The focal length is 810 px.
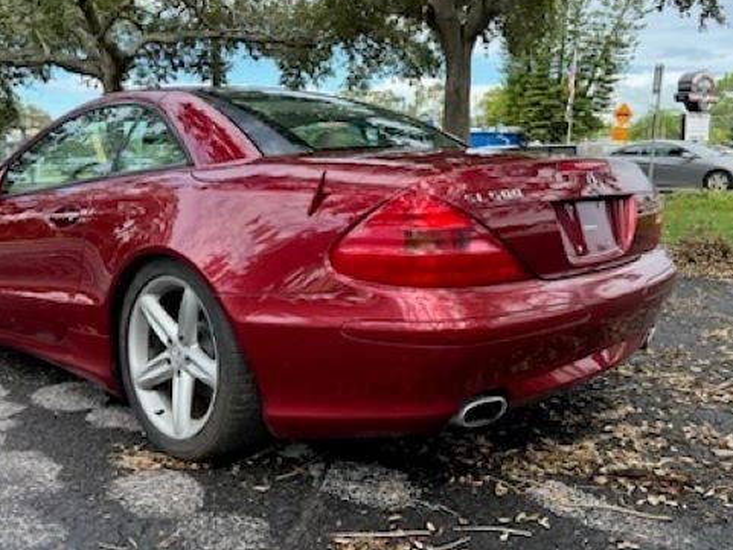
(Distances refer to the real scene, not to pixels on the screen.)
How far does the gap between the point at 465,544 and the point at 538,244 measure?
0.89 m

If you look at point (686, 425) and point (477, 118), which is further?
point (477, 118)

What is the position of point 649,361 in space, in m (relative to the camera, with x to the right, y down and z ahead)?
(1.41, 0.43, 4.13)

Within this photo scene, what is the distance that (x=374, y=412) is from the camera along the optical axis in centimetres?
240

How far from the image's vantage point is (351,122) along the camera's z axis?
336 cm

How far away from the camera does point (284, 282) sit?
243cm

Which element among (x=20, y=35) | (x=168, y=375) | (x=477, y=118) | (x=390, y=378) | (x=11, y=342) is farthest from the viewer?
(x=477, y=118)

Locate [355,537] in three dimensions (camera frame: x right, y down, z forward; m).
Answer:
(-0.03, 0.74, 2.31)

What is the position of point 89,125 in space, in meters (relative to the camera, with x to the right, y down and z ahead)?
(-1.24, -0.67, 3.56)

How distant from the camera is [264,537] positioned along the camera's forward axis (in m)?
2.32

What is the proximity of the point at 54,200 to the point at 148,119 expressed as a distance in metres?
0.59

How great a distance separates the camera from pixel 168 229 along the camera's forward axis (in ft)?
9.03

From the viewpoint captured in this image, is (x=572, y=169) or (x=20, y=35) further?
(x=20, y=35)

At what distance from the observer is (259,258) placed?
249cm

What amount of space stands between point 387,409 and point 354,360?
0.58 ft

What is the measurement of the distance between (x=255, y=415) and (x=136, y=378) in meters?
0.63

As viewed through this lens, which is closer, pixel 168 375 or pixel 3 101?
pixel 168 375

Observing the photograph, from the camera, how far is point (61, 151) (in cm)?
369

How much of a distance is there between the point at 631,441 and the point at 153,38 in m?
17.2

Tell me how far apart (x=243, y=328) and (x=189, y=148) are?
0.82 meters

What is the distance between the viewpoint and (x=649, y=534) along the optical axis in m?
2.35

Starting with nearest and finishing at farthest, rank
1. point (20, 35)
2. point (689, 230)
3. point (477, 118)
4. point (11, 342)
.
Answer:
1. point (11, 342)
2. point (689, 230)
3. point (20, 35)
4. point (477, 118)

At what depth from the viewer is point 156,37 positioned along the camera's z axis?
18.2 meters
